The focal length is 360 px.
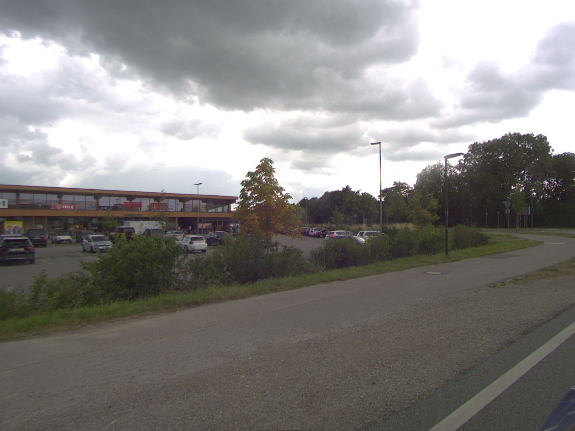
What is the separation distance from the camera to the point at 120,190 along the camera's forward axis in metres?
66.7

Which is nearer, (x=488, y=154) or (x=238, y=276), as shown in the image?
(x=238, y=276)

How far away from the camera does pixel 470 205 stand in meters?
65.7

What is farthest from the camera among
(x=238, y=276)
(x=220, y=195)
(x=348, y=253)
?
(x=220, y=195)

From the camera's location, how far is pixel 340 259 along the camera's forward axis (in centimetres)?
1704

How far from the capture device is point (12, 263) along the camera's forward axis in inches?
902

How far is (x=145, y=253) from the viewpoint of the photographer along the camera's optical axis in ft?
32.1

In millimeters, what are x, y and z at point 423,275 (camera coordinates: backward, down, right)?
(-9814, 1605, 3775)

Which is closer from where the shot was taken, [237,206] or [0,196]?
[237,206]

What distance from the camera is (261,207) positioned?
15.5 meters

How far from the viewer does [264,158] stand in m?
15.7

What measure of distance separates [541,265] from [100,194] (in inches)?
2773

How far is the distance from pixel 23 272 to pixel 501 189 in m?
64.7

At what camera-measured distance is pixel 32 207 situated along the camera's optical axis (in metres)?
60.3

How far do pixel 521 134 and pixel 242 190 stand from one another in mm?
62297

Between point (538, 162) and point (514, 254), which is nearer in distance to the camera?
point (514, 254)

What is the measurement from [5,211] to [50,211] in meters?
5.20

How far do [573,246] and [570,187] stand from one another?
188 ft

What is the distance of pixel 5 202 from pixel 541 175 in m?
87.1

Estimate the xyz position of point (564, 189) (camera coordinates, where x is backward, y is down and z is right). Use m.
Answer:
(-72.56, -5.16, 57.32)

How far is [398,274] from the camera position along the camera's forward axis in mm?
10181

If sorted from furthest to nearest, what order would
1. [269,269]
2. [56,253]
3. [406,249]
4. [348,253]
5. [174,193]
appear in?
[174,193] > [56,253] > [406,249] > [348,253] > [269,269]

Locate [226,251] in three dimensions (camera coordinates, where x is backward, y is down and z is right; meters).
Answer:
(-12.84, 1.25, -2.18)
